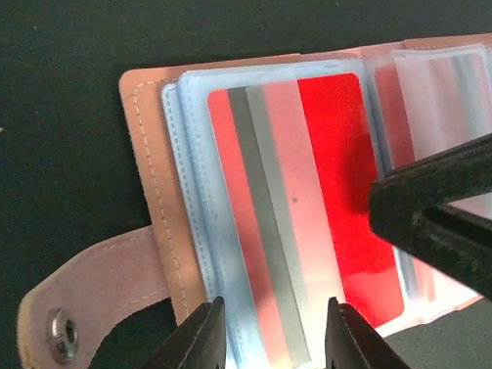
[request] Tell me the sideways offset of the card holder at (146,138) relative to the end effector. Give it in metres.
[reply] left by 0.040
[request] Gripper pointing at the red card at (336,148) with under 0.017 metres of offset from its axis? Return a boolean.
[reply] false
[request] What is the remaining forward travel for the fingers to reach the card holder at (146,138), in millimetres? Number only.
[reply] 37
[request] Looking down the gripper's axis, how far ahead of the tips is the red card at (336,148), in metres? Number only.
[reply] 0.051
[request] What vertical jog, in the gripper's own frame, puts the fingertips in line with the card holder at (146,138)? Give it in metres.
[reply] up by 0.036
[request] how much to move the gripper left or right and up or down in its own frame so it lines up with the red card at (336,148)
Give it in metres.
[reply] right by 0.021 and up by 0.028
